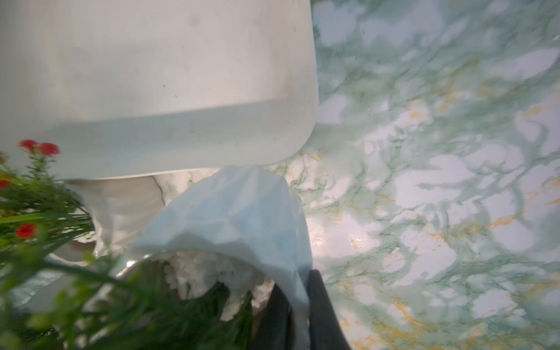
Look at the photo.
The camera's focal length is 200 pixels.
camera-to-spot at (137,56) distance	0.229 metres.
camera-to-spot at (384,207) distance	0.243 metres.
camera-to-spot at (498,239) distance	0.238 metres.
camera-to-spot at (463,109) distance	0.216 metres.
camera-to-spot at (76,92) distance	0.243 metres.
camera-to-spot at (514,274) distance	0.244 metres.
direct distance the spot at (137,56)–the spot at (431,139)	0.353 metres.
